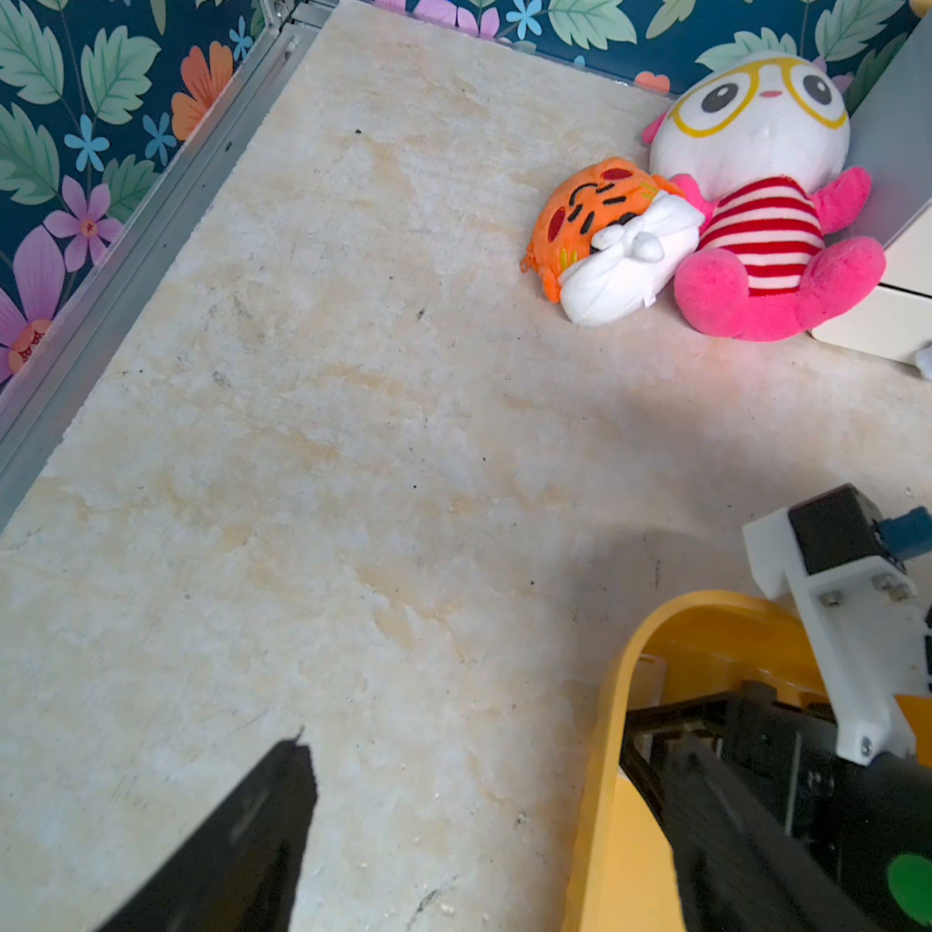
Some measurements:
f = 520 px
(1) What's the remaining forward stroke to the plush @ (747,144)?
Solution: 12.5in.
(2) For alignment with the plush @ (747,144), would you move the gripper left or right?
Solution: Right.
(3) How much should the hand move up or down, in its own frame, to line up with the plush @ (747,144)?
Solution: 4.3in up.
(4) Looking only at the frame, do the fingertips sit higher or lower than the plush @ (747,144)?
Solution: Lower.
